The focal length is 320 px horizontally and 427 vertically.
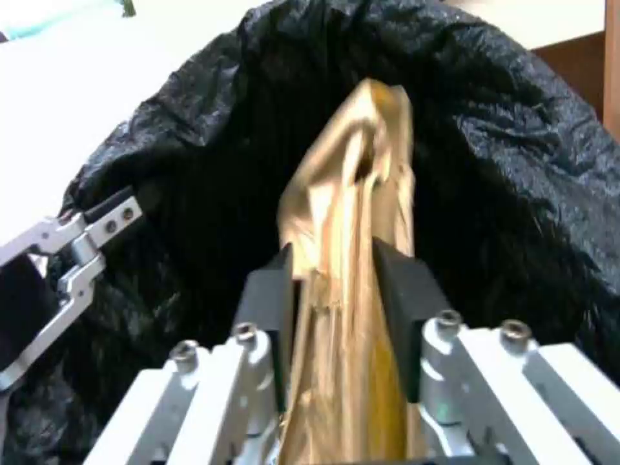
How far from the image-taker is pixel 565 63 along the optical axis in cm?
75.5

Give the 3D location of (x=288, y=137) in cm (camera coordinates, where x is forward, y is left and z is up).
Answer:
(22.1, 1.5, 4.7)

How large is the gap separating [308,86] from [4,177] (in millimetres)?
438

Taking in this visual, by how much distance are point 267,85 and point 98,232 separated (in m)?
0.12

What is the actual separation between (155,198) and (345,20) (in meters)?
0.14

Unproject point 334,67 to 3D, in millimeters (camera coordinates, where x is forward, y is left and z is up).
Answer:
(197, -15, 75)

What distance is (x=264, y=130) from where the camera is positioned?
217mm

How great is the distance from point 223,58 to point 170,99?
0.04 metres

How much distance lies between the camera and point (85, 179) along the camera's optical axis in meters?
0.18

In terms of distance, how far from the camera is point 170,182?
0.20 meters

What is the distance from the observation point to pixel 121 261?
200 millimetres

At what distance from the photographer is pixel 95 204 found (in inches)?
7.31

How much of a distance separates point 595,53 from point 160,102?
0.91m

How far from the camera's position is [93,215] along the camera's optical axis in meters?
0.18

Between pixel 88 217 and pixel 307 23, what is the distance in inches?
5.99

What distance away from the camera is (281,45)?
7.62 inches

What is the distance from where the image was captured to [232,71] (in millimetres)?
199

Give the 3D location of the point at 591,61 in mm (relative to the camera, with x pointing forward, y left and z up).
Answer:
(721, -636, 286)
